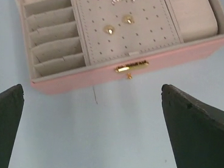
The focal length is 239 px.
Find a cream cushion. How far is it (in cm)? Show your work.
Location: (192, 11)
Edges: (176, 18), (210, 6)
Span in the image = √((210 - 176)² + (18 - 6)²) = 36 px
Actual span ≈ 4.2 cm
Distance from the camera = focal length · actual span / span in the image = 239 · 4.2 / 36 = 27.9 cm
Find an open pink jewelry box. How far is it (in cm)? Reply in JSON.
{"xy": [74, 81], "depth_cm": 28.2}
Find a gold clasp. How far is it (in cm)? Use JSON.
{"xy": [128, 69], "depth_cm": 26.5}
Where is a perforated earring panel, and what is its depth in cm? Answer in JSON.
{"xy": [140, 35], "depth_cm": 26.8}
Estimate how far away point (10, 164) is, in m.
0.318
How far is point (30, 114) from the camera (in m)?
0.333
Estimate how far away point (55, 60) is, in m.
0.266
